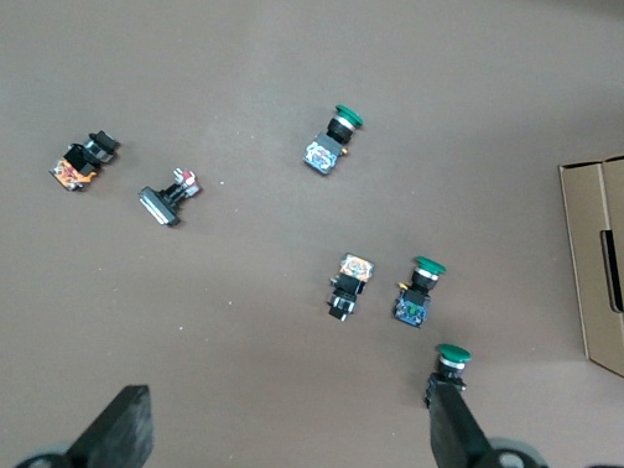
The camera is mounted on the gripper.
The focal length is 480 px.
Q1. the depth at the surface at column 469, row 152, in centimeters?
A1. 57.5 cm.

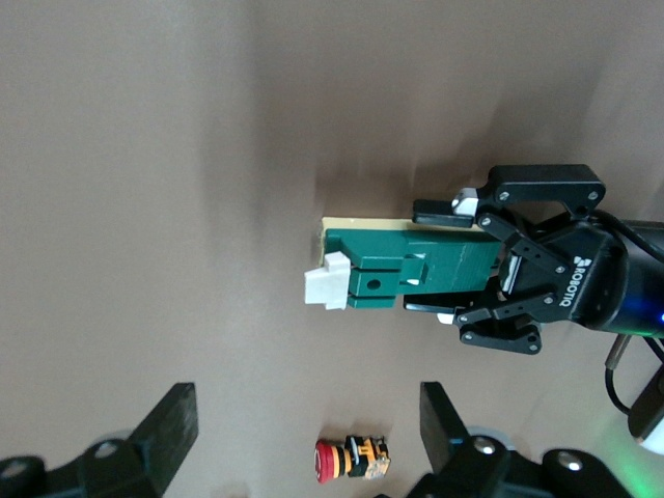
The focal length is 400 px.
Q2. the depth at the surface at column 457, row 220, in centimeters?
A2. 23.3 cm.

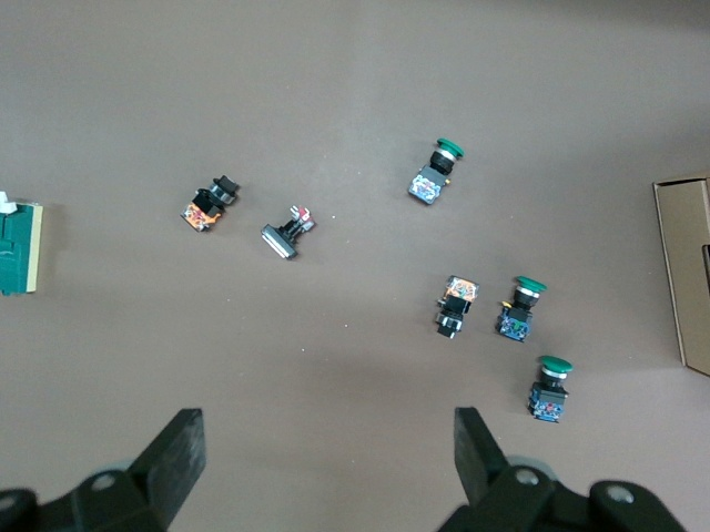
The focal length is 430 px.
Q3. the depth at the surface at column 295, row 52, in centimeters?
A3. 55.5 cm.

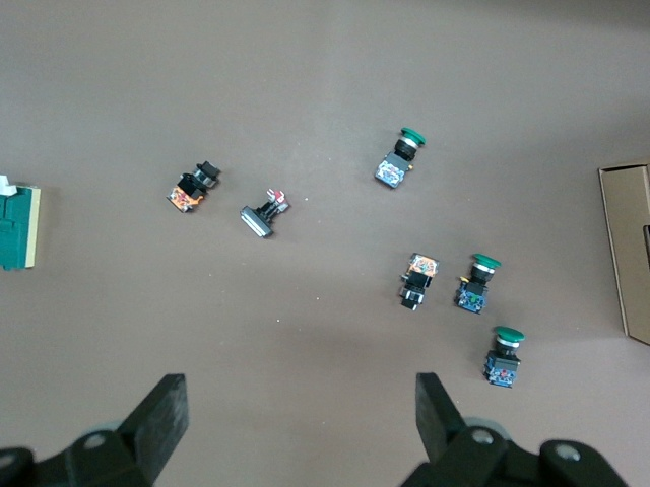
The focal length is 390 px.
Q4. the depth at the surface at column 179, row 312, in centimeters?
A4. 59.3 cm.

